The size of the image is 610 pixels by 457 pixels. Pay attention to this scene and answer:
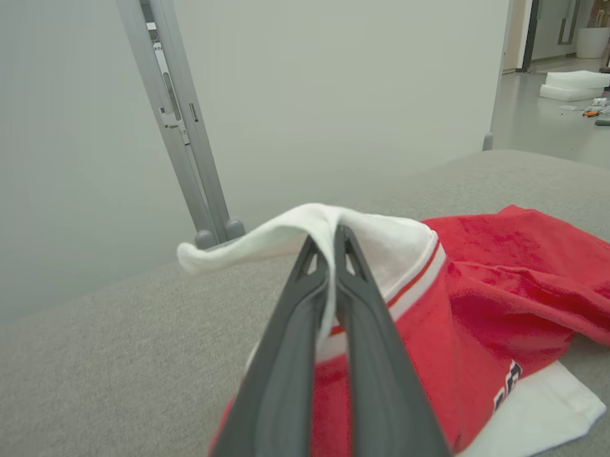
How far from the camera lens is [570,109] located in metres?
2.10

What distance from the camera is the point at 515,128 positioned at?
6.198ft

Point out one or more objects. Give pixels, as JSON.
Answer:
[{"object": "white sleeve", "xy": [372, 242]}]

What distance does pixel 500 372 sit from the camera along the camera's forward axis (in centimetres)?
18.2

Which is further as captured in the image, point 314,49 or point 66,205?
point 314,49

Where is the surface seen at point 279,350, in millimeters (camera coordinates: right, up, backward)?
(-5, -24, -63)

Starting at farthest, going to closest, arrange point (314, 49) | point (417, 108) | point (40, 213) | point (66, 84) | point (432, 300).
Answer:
point (417, 108), point (314, 49), point (40, 213), point (66, 84), point (432, 300)

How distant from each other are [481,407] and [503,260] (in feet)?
0.42

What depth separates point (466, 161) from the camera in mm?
553

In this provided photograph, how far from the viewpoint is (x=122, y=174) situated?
1.875ft

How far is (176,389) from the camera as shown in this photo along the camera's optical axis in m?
0.23

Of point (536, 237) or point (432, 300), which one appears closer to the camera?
point (432, 300)

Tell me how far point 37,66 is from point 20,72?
0.079 feet

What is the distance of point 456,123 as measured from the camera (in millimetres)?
955

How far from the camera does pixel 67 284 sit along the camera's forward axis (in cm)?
60.1

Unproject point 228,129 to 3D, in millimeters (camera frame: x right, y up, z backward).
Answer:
(-155, 203, -630)

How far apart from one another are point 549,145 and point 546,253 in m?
1.85

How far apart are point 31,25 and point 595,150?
85.35 inches
